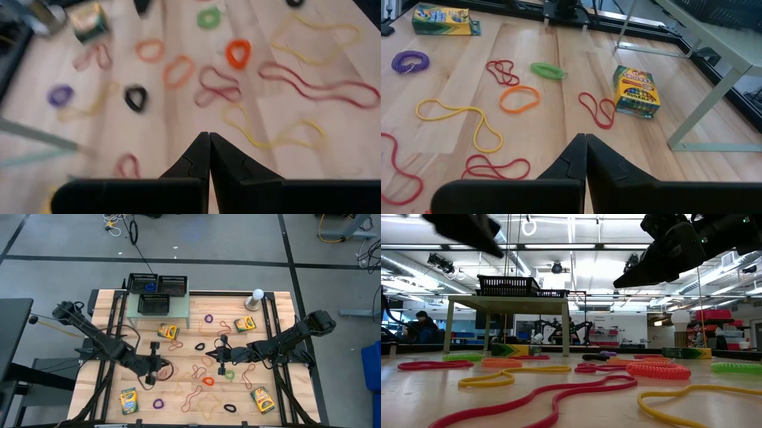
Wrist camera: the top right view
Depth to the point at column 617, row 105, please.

The depth is 33.1 cm.

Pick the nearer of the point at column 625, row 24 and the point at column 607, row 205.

The point at column 607, row 205, it seems.

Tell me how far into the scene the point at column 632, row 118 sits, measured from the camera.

The point at column 632, row 118 sits about 32.9 cm away.

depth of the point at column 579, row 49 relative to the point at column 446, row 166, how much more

25.2 cm, approximately.

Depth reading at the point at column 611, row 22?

60.3 cm.

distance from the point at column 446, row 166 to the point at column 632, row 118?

Approximately 27.3 cm.

